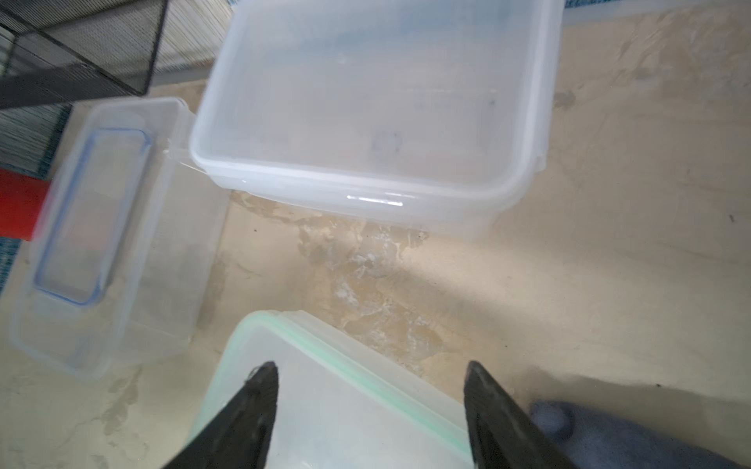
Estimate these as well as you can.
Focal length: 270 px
is the grey cloth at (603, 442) left of the jaws
Write 1 for yes and 0 for no. Answer: 0
Is the gripper going to be short of the grey cloth even after moving 0.06 m in the direction it points? Write 1 for yes and 0 for no. Answer: 0
Up or down in my own frame, to aim at the grey cloth? Answer: down
